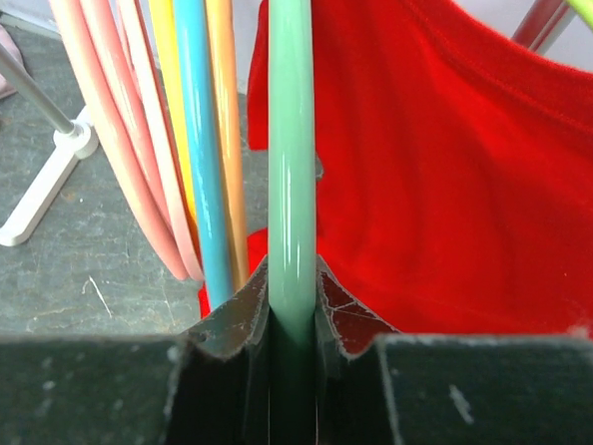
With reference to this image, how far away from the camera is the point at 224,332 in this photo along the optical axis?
79mm

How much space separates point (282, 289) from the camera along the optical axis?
3.80 inches

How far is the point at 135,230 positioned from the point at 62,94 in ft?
0.947

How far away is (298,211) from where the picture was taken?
96 millimetres

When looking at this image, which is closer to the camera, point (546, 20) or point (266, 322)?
point (266, 322)

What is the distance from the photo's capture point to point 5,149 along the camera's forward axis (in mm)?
616

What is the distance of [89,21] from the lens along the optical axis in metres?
0.137

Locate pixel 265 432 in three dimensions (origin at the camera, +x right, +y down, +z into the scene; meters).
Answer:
(-0.007, 0.046, 0.084)

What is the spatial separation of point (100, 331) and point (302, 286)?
1.735ft

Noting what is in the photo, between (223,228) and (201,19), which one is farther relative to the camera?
(223,228)

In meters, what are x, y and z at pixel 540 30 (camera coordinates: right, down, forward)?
(0.122, -0.096, 0.192)

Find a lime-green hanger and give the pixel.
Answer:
[589, 12]

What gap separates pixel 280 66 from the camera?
0.098m

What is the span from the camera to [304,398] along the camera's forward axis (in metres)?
0.097

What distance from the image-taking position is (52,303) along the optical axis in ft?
1.772

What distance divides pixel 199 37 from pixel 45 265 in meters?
0.559

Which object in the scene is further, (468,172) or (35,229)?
(35,229)

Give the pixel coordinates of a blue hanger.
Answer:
[194,131]

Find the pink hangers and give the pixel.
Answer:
(89, 102)

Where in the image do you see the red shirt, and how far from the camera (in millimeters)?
(458, 182), 205 millimeters

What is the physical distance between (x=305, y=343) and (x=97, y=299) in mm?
536
